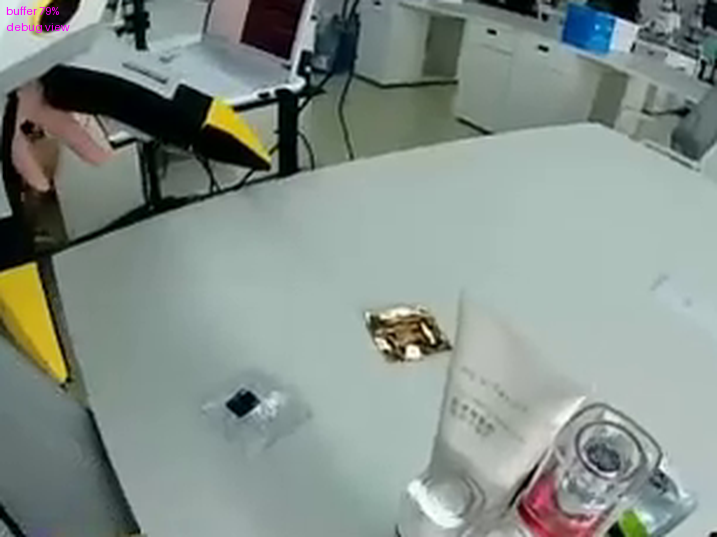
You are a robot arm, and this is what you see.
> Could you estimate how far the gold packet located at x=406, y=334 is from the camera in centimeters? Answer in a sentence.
The photo places the gold packet located at x=406, y=334 at a depth of 44.0 centimeters.
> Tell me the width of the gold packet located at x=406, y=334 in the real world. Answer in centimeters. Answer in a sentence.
The width across the gold packet located at x=406, y=334 works out to 6.5 centimeters.
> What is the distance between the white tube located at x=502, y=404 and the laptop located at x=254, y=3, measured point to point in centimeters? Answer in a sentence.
Going straight from the white tube located at x=502, y=404 to the laptop located at x=254, y=3 covers 69.2 centimeters.
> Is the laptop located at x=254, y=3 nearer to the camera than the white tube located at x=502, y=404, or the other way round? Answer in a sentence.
The nearer to the camera, of the white tube located at x=502, y=404 and the laptop located at x=254, y=3, is the white tube.
